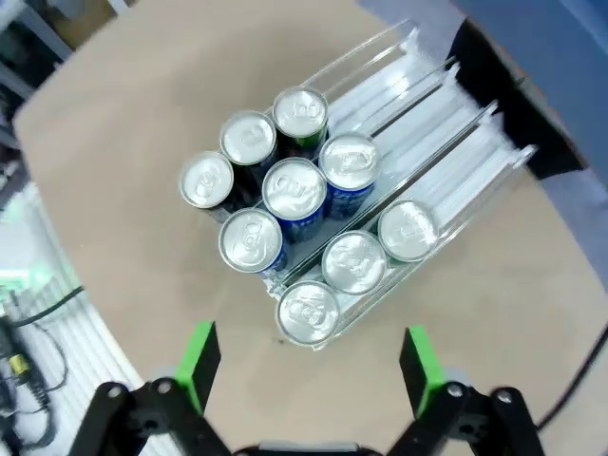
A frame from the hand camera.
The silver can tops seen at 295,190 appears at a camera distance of 0.273 m.
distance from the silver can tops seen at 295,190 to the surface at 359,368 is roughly 0.239 m
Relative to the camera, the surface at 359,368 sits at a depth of 0.389 m.
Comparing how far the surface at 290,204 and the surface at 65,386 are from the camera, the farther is the surface at 65,386.
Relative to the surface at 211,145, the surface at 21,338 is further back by 0.106 m.
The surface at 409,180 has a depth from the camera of 0.411 m.
